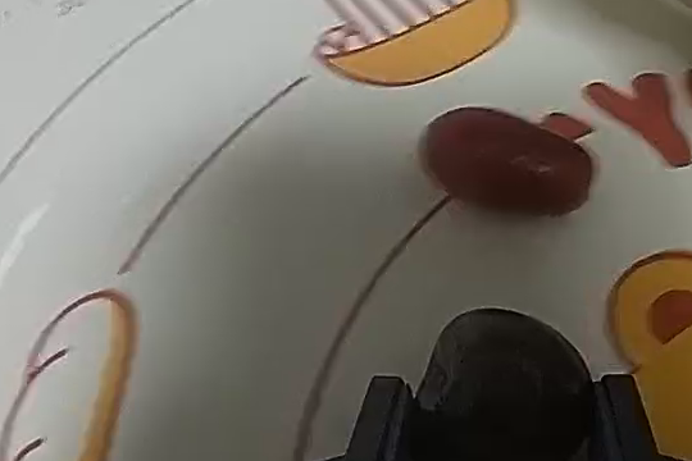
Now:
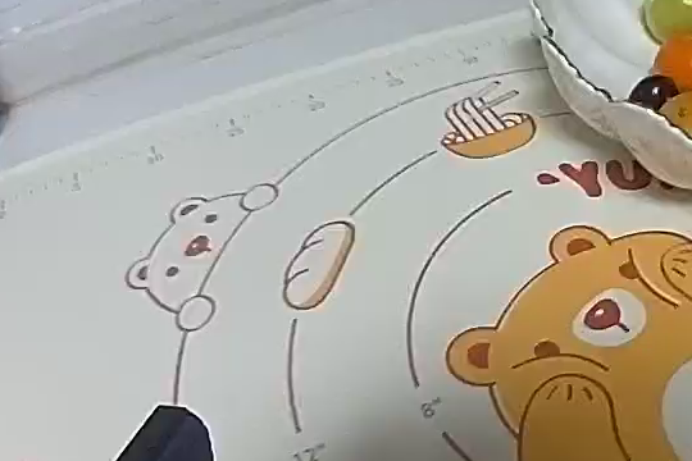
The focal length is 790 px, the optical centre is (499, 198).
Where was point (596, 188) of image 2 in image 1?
[680, 144]
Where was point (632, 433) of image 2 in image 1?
out of view
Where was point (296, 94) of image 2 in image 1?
out of view
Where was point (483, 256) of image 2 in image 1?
hidden
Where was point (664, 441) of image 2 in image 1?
out of view
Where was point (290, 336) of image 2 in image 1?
out of view
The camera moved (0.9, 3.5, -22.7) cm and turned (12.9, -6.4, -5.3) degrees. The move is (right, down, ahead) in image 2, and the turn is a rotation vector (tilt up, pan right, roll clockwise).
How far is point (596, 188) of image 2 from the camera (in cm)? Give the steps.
Same point in image 1: (680, 144)
Lens distortion: small
With the camera's turn undone = (680, 144) rotated by (-12.9, 6.4, 5.3) degrees = (775, 346)
Shift in x = 775 - 596 = 179 px
Pixels from centre = 775 - 499 = 276 px
Depth = (focal length × move right - pixels from centre × move ahead) / shift = (790 × 0.9 - 276 × (-22.7)) / 179 = (711 - (-6265.2)) / 179 = 6976.2 / 179 = 39.0 cm
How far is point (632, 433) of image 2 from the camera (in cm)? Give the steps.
Same point in image 1: out of view, so can't triangulate
Estimated depth ≈ 28.4 cm
